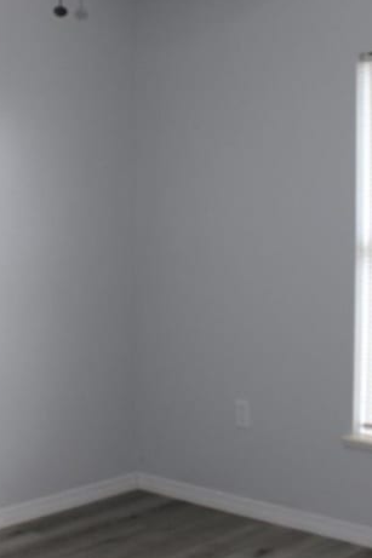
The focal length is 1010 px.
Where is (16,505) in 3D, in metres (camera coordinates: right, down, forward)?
(-0.77, 1.03, 4.62)

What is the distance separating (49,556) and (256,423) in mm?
1129

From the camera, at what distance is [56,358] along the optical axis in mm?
4770

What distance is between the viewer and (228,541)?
4.37 m

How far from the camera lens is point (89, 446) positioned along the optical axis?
4970 mm

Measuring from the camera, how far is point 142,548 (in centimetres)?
429

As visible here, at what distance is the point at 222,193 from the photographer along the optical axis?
476cm

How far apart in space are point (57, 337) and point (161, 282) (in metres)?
0.62

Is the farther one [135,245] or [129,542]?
[135,245]

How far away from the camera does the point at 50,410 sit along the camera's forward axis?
4.76 metres

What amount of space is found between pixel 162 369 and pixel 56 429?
24.7 inches

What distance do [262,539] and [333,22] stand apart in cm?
225

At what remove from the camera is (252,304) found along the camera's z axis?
468 cm

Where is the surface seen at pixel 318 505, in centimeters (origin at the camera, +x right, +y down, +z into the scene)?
(58, 99, 448)

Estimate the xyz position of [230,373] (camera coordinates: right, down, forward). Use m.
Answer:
(0.21, 0.44, 4.79)

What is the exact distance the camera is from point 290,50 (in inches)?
175

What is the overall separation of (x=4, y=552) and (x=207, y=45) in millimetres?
2465

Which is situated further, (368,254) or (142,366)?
(142,366)

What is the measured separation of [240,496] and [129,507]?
0.54 metres

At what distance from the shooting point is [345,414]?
4364mm
